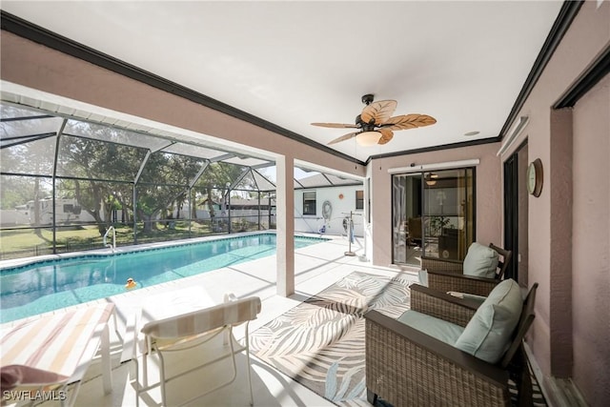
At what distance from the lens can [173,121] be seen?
2.15 m

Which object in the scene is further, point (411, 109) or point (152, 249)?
point (152, 249)

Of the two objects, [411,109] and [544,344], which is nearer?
[544,344]

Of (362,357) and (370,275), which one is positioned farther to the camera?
(370,275)

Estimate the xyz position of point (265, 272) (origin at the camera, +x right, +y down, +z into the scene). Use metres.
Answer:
(-0.82, 1.42, 4.61)

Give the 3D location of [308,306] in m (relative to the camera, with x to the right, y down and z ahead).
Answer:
(0.05, 1.42, 3.08)

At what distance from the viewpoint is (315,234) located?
36.3 ft

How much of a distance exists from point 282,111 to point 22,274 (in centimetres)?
762

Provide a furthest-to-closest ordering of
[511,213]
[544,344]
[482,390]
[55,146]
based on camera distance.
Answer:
[55,146]
[511,213]
[544,344]
[482,390]

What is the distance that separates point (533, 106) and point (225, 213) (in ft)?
34.3

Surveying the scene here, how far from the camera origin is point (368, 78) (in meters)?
2.04

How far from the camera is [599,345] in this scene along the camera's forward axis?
128 centimetres

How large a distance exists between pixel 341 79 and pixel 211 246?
814 cm

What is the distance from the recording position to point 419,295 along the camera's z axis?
2.06 m

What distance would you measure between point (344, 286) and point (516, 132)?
307cm

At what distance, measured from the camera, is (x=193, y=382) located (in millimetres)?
1799

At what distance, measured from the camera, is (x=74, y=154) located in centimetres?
673

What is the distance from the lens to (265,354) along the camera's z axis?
7.00 feet

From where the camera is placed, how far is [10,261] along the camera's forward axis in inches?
225

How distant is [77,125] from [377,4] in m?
6.58

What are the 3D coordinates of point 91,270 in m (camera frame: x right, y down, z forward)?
(-5.54, 1.74, 5.79)

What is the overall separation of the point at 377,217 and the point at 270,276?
2.75m

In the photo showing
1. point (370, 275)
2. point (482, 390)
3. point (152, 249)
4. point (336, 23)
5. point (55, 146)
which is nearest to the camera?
point (482, 390)
